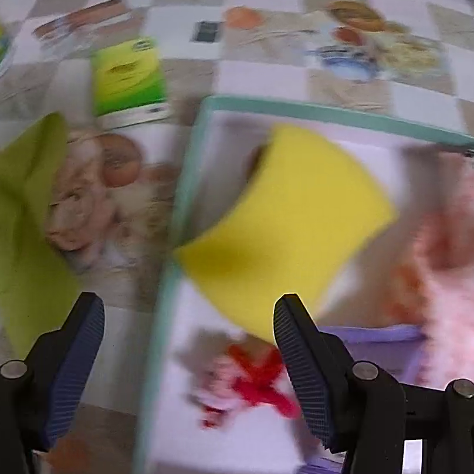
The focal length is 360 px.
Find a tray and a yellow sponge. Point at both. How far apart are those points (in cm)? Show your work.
Tray: pixel (236, 473), depth ≈ 16.1 cm
Yellow sponge: pixel (311, 205), depth ≈ 16.1 cm
Difference in the image plane ≈ 15.4 cm
Depth difference = 16.1 - 16.1 = 0.0 cm
Distance = sqrt(difference in the image plane^2 + depth difference^2) = sqrt(15.4^2 + 0.0^2) = 15.4 cm
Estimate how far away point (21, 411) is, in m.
0.06
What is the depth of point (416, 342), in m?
0.14
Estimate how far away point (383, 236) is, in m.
0.20
